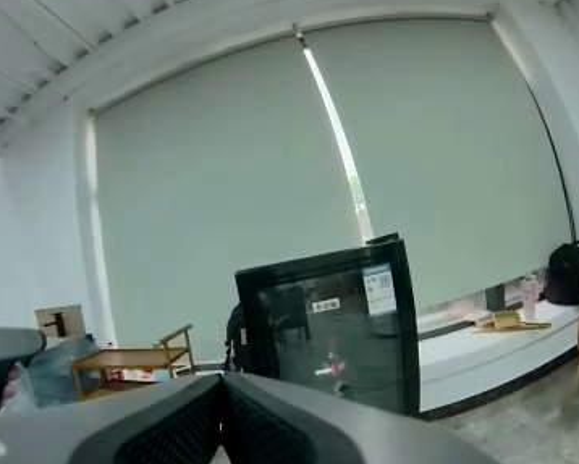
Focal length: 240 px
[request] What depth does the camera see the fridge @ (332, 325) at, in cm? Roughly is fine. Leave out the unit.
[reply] 50
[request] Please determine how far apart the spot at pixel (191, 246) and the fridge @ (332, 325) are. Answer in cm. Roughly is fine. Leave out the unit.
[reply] 105
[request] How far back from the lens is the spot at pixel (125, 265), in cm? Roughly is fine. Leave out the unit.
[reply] 130
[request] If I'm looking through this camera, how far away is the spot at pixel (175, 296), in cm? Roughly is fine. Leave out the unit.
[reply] 128
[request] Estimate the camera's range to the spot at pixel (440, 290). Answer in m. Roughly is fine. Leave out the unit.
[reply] 1.27
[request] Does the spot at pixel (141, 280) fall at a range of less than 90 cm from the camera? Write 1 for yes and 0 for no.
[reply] 0
